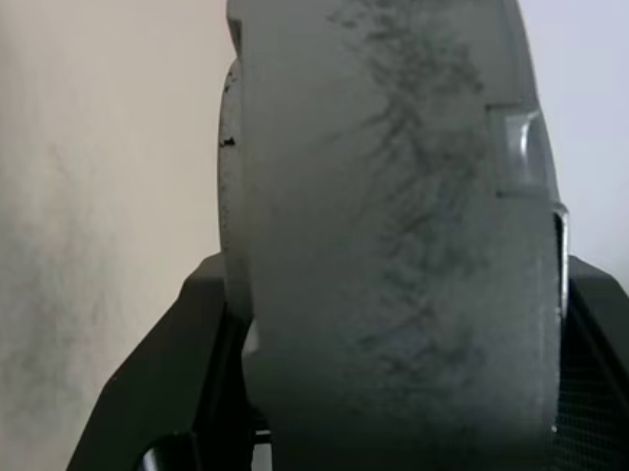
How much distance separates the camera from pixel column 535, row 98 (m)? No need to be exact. Close to 0.06 metres.
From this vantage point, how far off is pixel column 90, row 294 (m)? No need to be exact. I'd estimate 0.26 metres.
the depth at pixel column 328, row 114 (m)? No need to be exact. Somewhere near 0.06 metres.
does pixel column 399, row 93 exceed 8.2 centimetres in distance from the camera no
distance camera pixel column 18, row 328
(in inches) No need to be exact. I'd say 8 inches.
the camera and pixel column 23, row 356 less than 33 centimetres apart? yes
